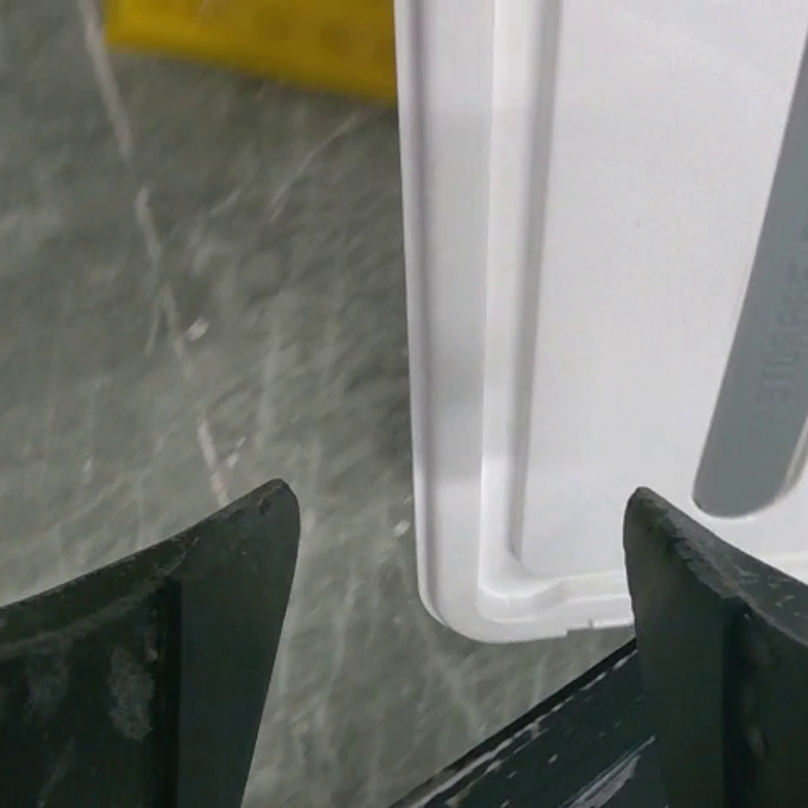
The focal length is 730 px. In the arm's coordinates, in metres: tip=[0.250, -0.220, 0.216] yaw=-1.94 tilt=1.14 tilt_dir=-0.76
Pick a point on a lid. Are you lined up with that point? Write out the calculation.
Lid: pixel (716, 177)
Spot straight below the gripper: (168, 487)
Gap right in the image ≈ 0.057 m
Gap up in the image ≈ 0.077 m
Image right, in the arm's axes = (cos(yaw), sin(yaw)) = (cos(-1.94), sin(-1.94)) = (-0.361, -0.933)
Image up, in the arm's axes = (-sin(yaw), cos(yaw)) = (0.933, -0.361)
Move = gap right × image right + gap up × image up = 0.057 × (-0.361, -0.933) + 0.077 × (0.933, -0.361) = (0.051, -0.081) m
New position = tip + move = (0.250, -0.220) + (0.051, -0.081) = (0.301, -0.301) m
Length of the move = √(0.051² + (-0.081)²) = 0.096 m
Lined up (within 0.02 m)? 0.096 ≥ 0.02, so no
